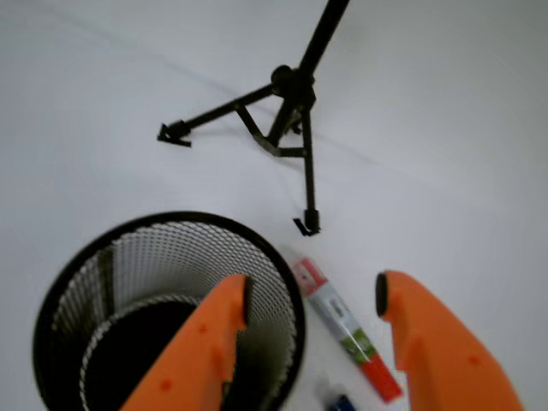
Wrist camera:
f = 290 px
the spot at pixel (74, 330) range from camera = 4.5 inches
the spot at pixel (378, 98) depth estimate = 13.6 inches
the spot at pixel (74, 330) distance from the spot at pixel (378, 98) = 13.8 inches
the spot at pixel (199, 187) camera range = 10.8 inches
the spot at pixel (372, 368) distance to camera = 8.5 inches
